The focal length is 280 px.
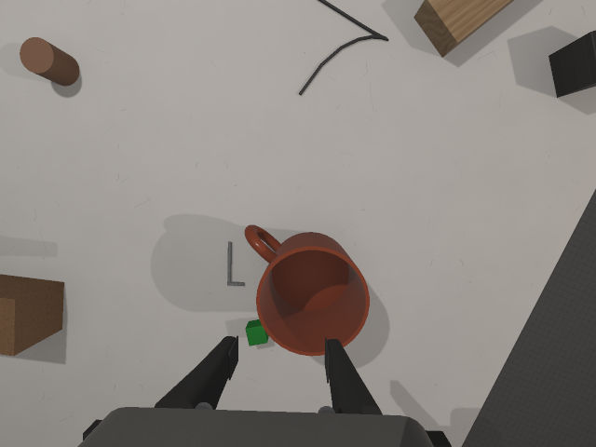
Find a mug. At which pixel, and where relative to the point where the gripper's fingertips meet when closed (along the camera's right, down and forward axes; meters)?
[308,291], offset (0.020, 0.014, 0.172)

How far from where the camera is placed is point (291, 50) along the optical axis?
0.287 meters

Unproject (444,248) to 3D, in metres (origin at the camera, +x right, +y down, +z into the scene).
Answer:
(0.160, 0.027, 0.304)

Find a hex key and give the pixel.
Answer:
(230, 268)

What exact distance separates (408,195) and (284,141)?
0.144 metres

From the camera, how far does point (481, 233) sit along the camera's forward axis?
0.302m

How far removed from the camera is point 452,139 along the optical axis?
29.3cm

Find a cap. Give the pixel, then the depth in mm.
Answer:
(48,61), 263 mm

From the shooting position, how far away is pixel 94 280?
1.035 feet

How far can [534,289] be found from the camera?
30.6 cm

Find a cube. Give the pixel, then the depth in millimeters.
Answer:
(256, 333), 297 millimeters

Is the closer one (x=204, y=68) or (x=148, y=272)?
(x=204, y=68)

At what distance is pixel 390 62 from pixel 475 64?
8.6 centimetres

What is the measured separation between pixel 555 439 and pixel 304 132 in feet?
4.611

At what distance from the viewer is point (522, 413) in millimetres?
967

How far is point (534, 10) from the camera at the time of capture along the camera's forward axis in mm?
279

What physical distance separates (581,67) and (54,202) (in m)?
0.544

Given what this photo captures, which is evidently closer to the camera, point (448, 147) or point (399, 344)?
point (448, 147)

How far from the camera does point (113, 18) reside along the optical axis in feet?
0.943

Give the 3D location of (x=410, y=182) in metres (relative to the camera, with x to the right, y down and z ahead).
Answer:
(0.120, -0.044, 0.298)
